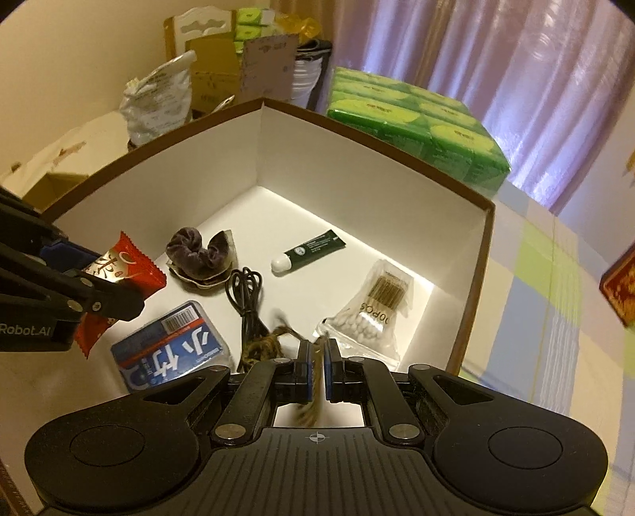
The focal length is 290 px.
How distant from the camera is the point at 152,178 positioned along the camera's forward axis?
0.672ft

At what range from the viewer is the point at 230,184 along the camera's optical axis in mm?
305

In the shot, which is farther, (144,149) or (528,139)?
(528,139)

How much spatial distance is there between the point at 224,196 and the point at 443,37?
1304 millimetres

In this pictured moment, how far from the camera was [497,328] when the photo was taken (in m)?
0.28

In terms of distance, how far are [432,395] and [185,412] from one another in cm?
6.2

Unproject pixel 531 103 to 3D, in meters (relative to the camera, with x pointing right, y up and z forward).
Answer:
(0.964, 0.767, 0.899)

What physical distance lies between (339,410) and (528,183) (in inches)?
59.12

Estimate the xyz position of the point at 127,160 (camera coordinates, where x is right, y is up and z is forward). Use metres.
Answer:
(-0.139, 0.084, 0.174)

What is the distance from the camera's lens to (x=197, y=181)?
25.6 cm

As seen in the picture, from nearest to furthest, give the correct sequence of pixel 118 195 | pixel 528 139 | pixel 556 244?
pixel 118 195
pixel 556 244
pixel 528 139

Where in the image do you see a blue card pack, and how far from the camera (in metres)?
(171, 353), 0.183 metres

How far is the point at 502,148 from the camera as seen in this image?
3.728 feet

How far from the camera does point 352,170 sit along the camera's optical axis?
10.63 inches

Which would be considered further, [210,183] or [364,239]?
[364,239]

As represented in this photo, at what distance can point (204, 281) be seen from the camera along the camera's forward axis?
0.24m

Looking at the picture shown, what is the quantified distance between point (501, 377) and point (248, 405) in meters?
0.28

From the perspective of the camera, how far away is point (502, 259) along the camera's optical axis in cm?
35.3
